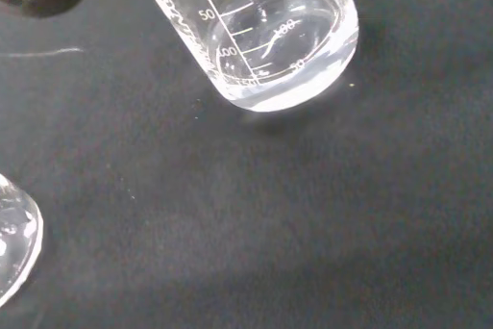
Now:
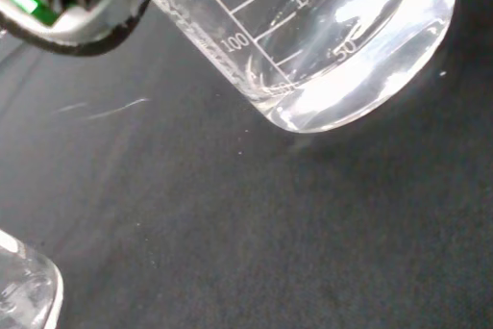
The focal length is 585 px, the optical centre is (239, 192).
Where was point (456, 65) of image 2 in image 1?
[361, 81]
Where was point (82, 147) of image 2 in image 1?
[10, 85]
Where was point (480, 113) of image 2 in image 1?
[377, 118]
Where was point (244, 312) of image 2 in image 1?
[226, 235]
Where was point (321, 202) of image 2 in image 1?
[274, 164]
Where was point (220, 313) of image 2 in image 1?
[206, 235]
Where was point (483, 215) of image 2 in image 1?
[381, 182]
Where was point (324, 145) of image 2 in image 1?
[270, 123]
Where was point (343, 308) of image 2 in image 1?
[299, 233]
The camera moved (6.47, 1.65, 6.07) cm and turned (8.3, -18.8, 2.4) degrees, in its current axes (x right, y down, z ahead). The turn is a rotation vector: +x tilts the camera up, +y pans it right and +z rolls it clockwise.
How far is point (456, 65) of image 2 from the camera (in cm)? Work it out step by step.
Match in image 1: (361, 81)
Lens distortion: small
Without the rotation = (361, 81) rotated by (-8.3, 18.8, -2.4) degrees = (576, 149)
Shift in x = 576 - 456 = 120 px
Pixels from centre = 576 - 239 = 337 px
Depth = (focal length × move right - pixels from centre × move ahead) / shift = (585 × 6.47 - 337 × 6.07) / 120 = (3784.95 - 2045.59) / 120 = 1739.36 / 120 = 14.5 cm
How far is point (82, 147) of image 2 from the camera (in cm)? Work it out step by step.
Match in image 1: (10, 85)
Lens distortion: small
Without the rotation = (10, 85) rotated by (-8.3, 18.8, -2.4) degrees = (212, 181)
Shift in x = 212 - 82 = 130 px
Pixels from centre = 212 - 239 = -27 px
Depth = (focal length × move right - pixels from centre × move ahead) / shift = (585 × 6.47 - (-27) × 6.07) / 130 = (3784.95 - (-163.89)) / 130 = 3948.84 / 130 = 30.4 cm
